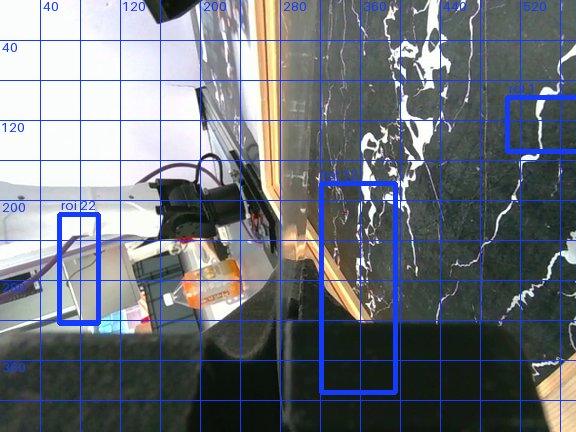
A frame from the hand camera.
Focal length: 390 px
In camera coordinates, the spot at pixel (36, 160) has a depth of 0.788 m.
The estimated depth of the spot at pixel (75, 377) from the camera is 0.032 m.
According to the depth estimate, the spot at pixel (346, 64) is 0.238 m from the camera.
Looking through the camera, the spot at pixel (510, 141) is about 0.141 m away.
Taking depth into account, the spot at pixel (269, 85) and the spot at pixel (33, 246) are 0.375 m apart.
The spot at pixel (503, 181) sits 0.149 m from the camera.
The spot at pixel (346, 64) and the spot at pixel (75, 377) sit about 0.238 m from each other.
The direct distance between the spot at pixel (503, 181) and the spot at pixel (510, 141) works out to 0.016 m.
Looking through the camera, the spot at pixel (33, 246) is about 0.511 m away.
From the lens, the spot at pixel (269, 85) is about 0.355 m away.
